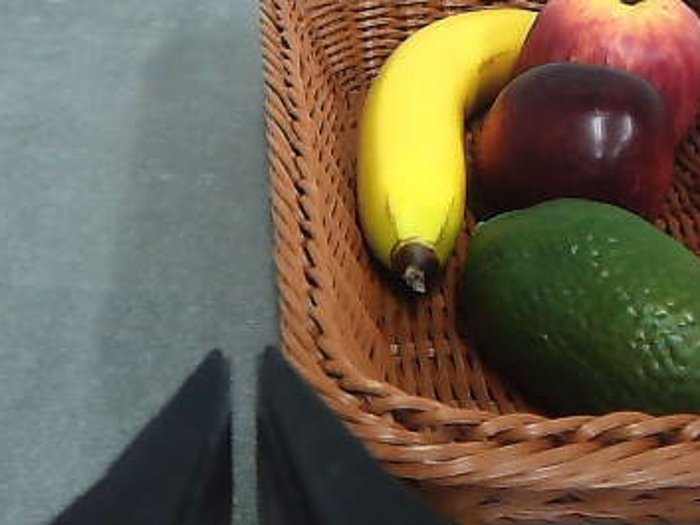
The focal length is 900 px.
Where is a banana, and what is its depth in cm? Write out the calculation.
Location: (419, 139)
Edge pixels: (362, 113), (465, 149)
Span in pixels = sqrt((465 - 362)^2 + (149 - 113)^2) = 109 px
True span: about 4.0 cm
Distance from the camera = focal length * true span / span in pixels = 900 * 4.0 / 109 = 33.0 cm
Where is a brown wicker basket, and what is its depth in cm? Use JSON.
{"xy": [294, 199], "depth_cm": 25.8}
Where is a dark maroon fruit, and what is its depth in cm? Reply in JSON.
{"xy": [572, 135], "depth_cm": 29.0}
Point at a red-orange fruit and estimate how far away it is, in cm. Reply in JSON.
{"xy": [617, 30], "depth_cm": 32.9}
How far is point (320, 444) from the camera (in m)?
0.09
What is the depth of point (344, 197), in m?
0.30
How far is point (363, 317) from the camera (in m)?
0.26
